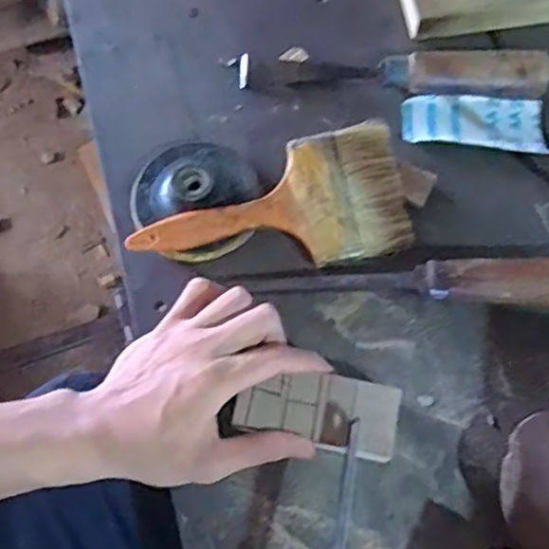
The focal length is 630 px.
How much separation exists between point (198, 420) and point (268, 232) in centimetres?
14.3

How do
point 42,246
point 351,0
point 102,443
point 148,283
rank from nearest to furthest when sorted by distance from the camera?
point 102,443 → point 148,283 → point 351,0 → point 42,246

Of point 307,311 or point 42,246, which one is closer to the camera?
point 307,311

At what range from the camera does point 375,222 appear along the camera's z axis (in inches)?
16.95

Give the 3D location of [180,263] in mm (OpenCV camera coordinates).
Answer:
(-65, -8, 436)

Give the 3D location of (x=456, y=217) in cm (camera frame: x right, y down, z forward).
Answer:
(12.9, -4.0, 44.6)

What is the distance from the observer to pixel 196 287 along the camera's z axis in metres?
0.399

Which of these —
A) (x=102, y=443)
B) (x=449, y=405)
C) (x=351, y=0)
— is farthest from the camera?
(x=351, y=0)

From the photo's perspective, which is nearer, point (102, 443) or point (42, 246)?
point (102, 443)

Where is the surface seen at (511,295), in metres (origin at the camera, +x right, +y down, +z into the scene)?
(0.152, 0.014, 0.402)

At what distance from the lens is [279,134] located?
47.4 cm

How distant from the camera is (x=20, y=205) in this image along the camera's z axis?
4.121 ft

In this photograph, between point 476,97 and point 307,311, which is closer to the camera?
point 307,311

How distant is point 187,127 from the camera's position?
478mm

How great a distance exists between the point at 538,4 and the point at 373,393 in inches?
13.20

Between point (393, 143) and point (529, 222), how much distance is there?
0.365 ft

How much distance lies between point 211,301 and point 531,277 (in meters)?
0.204

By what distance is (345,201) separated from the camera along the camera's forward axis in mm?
430

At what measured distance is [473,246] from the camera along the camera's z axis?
438 millimetres

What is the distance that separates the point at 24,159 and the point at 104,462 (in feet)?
3.556

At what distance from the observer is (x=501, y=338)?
414 millimetres

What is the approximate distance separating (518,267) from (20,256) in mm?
1043

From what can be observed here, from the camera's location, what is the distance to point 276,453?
0.362 meters
